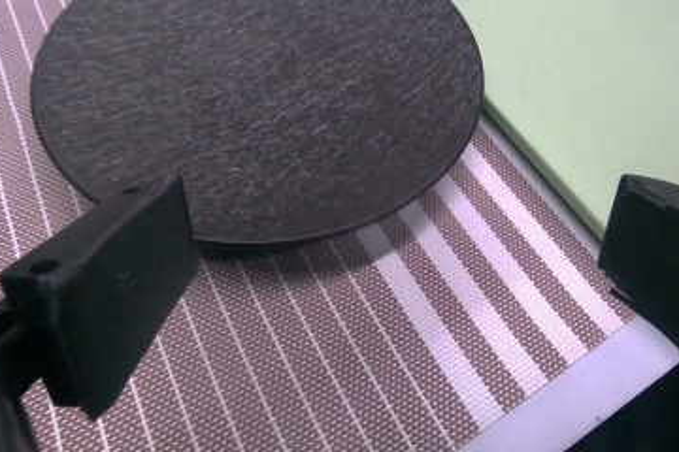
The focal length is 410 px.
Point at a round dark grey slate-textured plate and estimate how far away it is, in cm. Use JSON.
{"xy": [300, 102], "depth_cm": 19.6}
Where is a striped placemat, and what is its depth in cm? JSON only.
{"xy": [366, 339], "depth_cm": 15.9}
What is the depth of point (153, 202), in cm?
7.2
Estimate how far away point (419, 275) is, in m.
0.173
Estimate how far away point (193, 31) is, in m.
0.212
